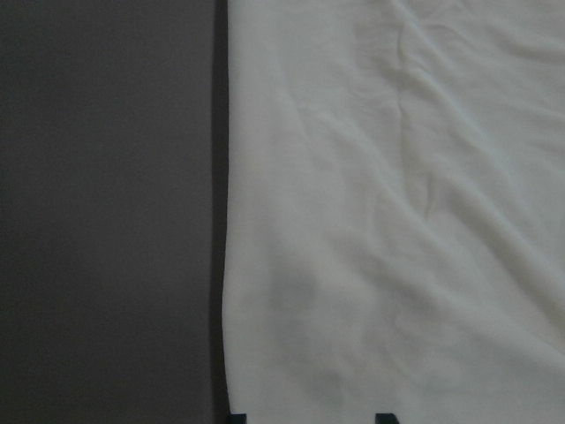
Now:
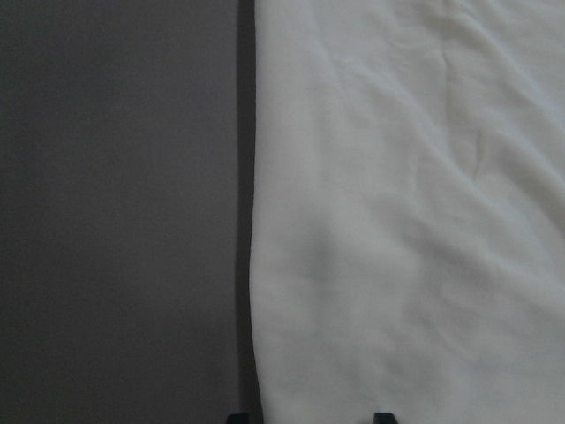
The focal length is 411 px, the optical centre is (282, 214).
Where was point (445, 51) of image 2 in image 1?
[400, 101]
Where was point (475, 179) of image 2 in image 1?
[426, 218]
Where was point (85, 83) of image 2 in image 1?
[67, 128]
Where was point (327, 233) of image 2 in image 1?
[292, 268]
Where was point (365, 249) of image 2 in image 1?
[326, 283]
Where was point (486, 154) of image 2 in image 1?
[436, 195]
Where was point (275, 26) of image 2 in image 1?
[247, 76]
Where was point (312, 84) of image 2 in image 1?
[280, 130]
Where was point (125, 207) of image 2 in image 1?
[104, 244]
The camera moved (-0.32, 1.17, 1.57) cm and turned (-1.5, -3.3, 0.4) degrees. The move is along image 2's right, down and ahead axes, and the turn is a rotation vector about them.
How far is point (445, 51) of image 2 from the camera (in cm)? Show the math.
Same point in image 1: (400, 101)
Lens distortion: small
Corrected for the turn = (400, 101) rotated by (1.5, 3.3, -0.4) degrees = (426, 86)
Disparity in y = 86 − 51 = 35 px
Pixels from centre = 86 − 214 = -128 px
Depth = (focal length × move down − pixels from centre × move ahead) / disparity = (411 × 1.17 − (-128) × 1.57) / 35 = (480.87 − (-200.96)) / 35 = 681.83 / 35 = 19.5 cm
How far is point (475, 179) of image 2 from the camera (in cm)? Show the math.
Same point in image 1: (426, 218)
Lens distortion: small
Corrected for the turn = (426, 218) rotated by (1.5, 3.3, -0.4) degrees = (453, 206)
Disparity in y = 206 − 179 = 27 px
Pixels from centre = 206 − 214 = -8 px
Depth = (focal length × move down − pixels from centre × move ahead) / disparity = (411 × 1.17 − (-8) × 1.57) / 27 = (480.87 − (-12.56)) / 27 = 493.43 / 27 = 18.3 cm
